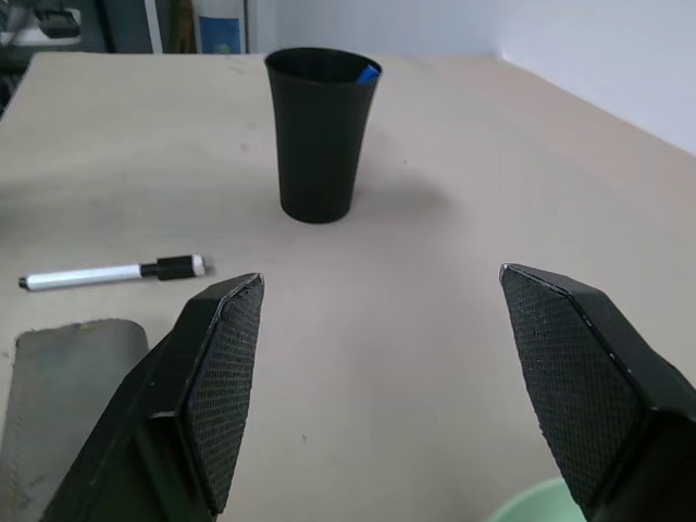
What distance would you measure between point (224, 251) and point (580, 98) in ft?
1.861

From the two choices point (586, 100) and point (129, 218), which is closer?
point (129, 218)

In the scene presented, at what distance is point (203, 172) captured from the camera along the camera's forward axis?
1.171 ft

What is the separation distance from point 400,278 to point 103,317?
175mm

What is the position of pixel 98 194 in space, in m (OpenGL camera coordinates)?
(-0.185, 0.050, -0.324)

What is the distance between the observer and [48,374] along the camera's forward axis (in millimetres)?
167

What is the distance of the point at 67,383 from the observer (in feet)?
0.542

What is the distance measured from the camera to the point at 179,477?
0.204 feet

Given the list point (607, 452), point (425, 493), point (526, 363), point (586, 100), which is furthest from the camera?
point (586, 100)

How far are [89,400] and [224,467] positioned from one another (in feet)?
0.381

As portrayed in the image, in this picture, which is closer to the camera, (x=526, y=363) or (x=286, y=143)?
(x=526, y=363)

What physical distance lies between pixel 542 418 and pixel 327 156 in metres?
0.226

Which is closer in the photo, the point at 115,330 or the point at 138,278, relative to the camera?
the point at 115,330

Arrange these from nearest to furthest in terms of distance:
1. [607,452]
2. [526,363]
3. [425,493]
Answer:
[607,452]
[526,363]
[425,493]

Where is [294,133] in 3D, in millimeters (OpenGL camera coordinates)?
(-30, 81, -274)

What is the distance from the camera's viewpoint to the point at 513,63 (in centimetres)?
73.5

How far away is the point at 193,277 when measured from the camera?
26.0 centimetres

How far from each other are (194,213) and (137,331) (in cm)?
13.8

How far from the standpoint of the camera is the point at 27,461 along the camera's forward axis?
0.142 metres

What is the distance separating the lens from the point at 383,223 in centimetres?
32.2

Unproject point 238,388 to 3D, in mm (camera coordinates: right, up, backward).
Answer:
(-20, -25, -83)

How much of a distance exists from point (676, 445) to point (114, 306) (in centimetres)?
25.3

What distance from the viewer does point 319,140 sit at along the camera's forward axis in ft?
0.894
